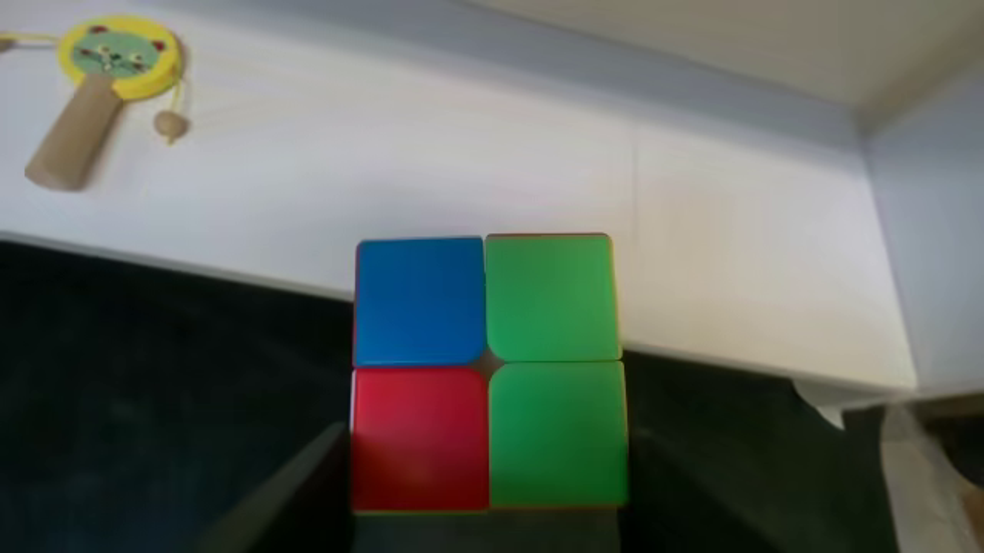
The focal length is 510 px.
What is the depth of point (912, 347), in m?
0.28
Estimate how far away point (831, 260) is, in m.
0.30
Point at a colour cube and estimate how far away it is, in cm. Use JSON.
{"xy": [469, 446], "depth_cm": 8.6}
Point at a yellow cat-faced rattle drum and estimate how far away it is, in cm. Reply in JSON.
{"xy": [117, 51], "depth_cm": 24.5}
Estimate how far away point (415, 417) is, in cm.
8.7
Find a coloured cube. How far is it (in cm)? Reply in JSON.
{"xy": [558, 432], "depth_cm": 8.6}
